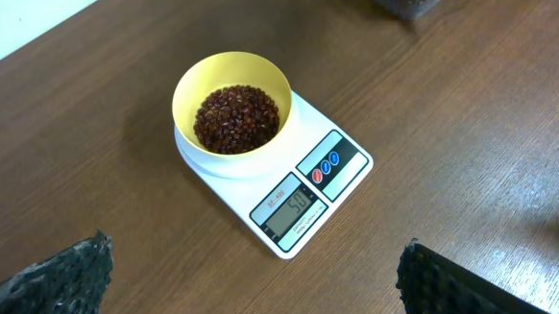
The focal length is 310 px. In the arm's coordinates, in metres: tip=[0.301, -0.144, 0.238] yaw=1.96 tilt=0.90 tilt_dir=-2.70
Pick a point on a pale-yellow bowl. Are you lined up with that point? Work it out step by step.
Pale-yellow bowl: at (228, 69)
Spot straight below the gripper: (272, 283)
Error right in the image ≈ -0.046 m
Error up in the image ≈ 0.215 m
Image right, in the arm's axes = (cos(yaw), sin(yaw)) = (cos(1.96), sin(1.96)) = (-0.379, 0.925)
Image up, in the arm's axes = (-sin(yaw), cos(yaw)) = (-0.925, -0.379)
Move = error right × image right + error up × image up = -0.046 × (-0.379, 0.925) + 0.215 × (-0.925, -0.379) = (-0.181, -0.124) m
Goal = tip + move = (0.301, -0.144) + (-0.181, -0.124) = (0.120, -0.268) m
Length of the move = √((-0.181)² + (-0.124)²) = 0.219 m
Lined up (within 0.02 m)? 0.219 ≥ 0.02, so no
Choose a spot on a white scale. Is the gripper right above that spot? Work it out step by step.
White scale: at (283, 196)
Spot straight below the gripper: (272, 283)
Error right in the image ≈ 0.013 m
Error up in the image ≈ 0.085 m
Image right, in the arm's axes = (cos(yaw), sin(yaw)) = (cos(1.96), sin(1.96)) = (-0.379, 0.925)
Image up, in the arm's axes = (-sin(yaw), cos(yaw)) = (-0.925, -0.379)
Move = error right × image right + error up × image up = 0.013 × (-0.379, 0.925) + 0.085 × (-0.925, -0.379) = (-0.084, -0.020) m
Goal = tip + move = (0.301, -0.144) + (-0.084, -0.020) = (0.217, -0.164) m
Length of the move = √((-0.084)² + (-0.020)²) = 0.086 m
Lined up (within 0.02 m)? 0.086 ≥ 0.02, so no
